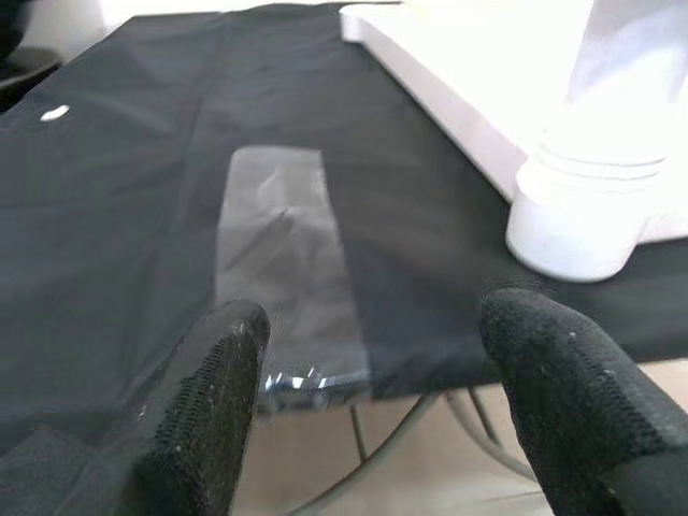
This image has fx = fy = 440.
(1) Tell me which of the surface at (211, 497) and the surface at (176, 89) sits nearer to the lens.
Solution: the surface at (211, 497)
(2) Work out how far the surface at (469, 143) is from the camera's viewpoint.
Solution: 11.6 inches
(3) Distance from camera to the surface at (603, 169): does it exceed 10 inches? (Y/N)
Solution: N
